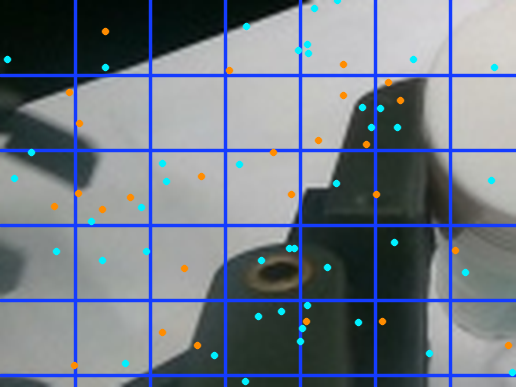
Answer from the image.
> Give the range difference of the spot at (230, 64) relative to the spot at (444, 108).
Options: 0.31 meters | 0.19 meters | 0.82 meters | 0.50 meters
0.50 meters
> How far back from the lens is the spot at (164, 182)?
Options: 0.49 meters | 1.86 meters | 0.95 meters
0.49 meters
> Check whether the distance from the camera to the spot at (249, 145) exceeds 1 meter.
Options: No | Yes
No
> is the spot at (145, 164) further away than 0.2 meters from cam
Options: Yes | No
Yes
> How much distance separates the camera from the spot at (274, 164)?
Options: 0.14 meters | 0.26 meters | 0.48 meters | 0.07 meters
0.48 meters
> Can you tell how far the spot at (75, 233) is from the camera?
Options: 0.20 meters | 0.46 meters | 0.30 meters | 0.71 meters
0.46 meters
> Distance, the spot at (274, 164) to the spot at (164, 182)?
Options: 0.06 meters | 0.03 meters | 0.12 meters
0.06 meters
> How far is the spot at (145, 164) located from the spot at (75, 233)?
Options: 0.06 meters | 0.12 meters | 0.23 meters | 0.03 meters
0.06 meters
